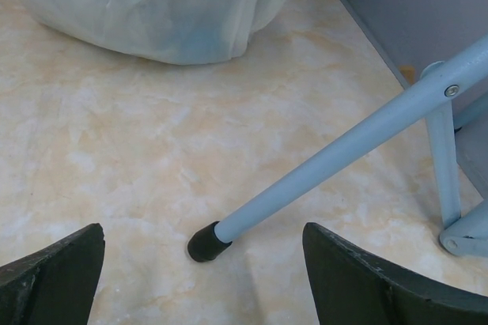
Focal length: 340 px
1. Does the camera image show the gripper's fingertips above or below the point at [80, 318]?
Above
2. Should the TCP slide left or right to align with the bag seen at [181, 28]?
Left
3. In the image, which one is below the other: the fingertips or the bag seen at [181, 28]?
The fingertips
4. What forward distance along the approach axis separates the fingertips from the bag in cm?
17.7 centimeters
